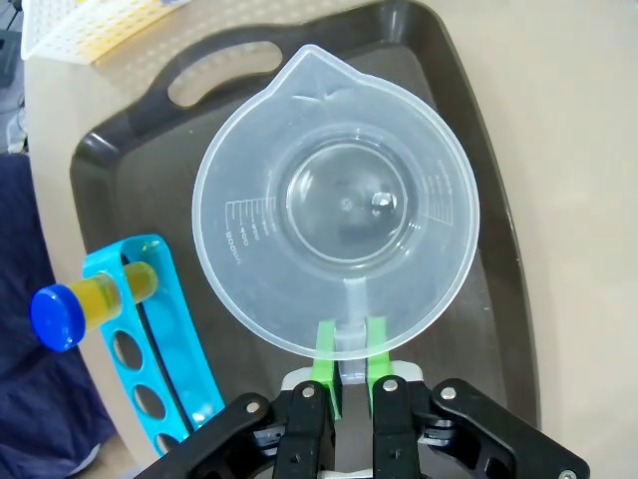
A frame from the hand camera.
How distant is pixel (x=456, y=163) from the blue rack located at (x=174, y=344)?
~21 centimeters
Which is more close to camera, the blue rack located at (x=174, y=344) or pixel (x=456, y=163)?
pixel (x=456, y=163)
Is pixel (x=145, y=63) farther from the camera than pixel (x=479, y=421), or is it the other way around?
pixel (x=145, y=63)
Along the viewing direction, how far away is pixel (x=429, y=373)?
~23 centimeters
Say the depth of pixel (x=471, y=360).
~23 centimeters
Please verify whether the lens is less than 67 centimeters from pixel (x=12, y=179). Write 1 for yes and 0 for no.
1
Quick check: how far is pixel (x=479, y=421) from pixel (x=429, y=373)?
~16 centimeters
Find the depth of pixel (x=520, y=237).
~22 centimeters
